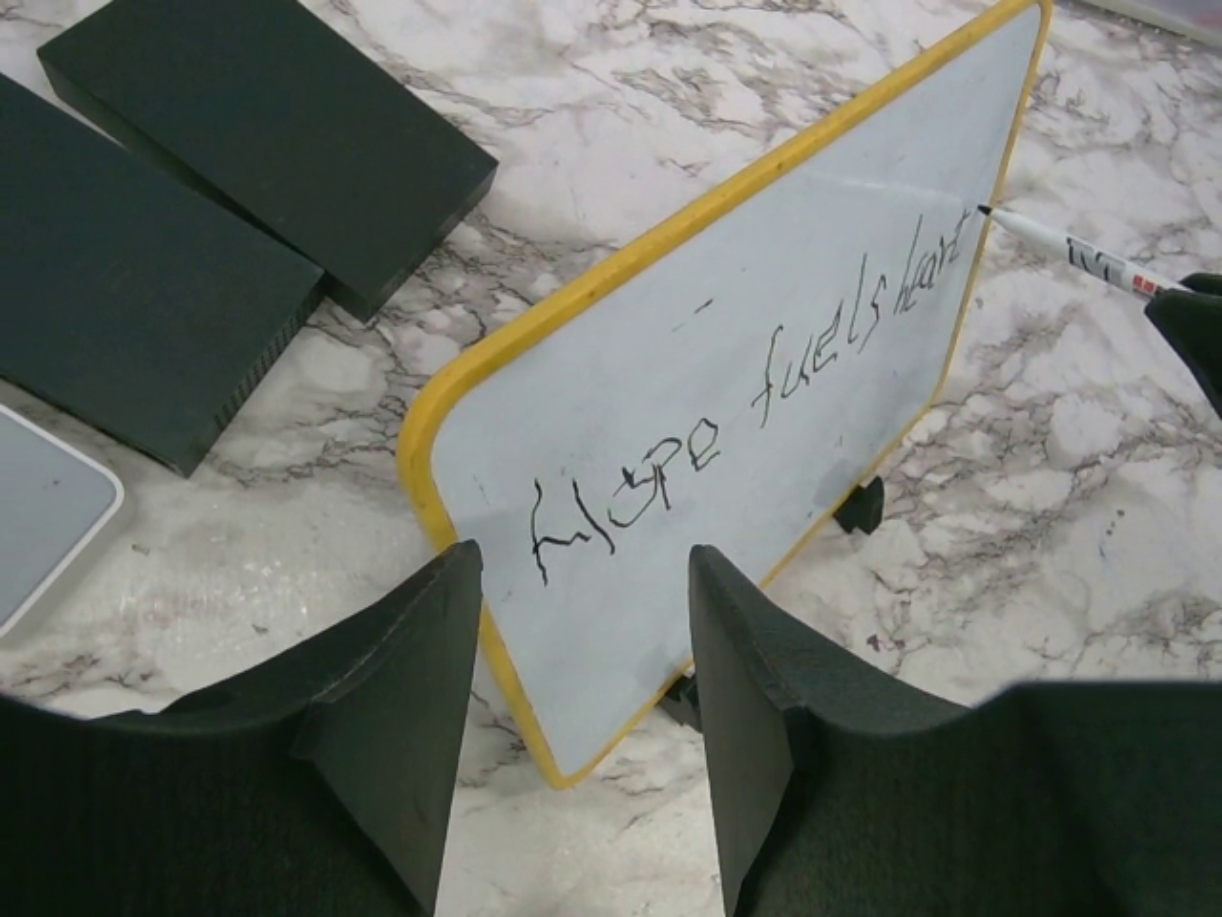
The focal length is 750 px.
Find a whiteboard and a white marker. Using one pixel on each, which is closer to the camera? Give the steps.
Whiteboard: at (707, 390), depth ≈ 22.0 cm
White marker: at (1127, 276), depth ≈ 28.7 cm
Compare the depths: 22.0 < 28.7
Closer to the camera: whiteboard
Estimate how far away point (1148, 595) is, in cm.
47.4
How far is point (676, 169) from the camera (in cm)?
42.2
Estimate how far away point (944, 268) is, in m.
0.32
